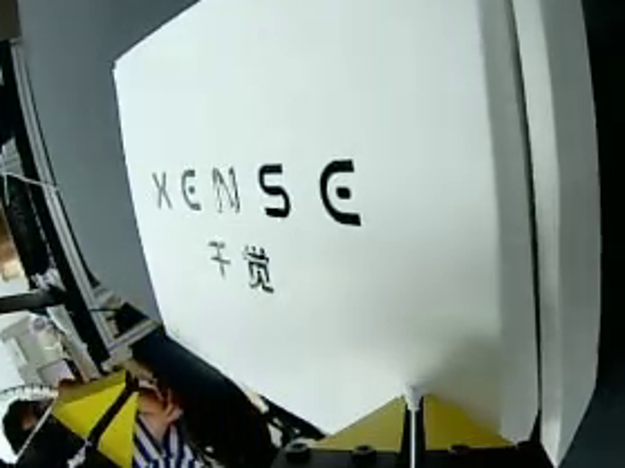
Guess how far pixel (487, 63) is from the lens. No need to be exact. About 0.07 m
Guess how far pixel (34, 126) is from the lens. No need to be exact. About 1.14 m
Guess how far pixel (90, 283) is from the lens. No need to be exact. About 1.27 m
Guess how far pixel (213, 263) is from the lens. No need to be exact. About 0.16 m
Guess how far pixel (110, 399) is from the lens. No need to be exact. About 0.19 m
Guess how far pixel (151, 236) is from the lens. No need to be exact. About 0.20 m
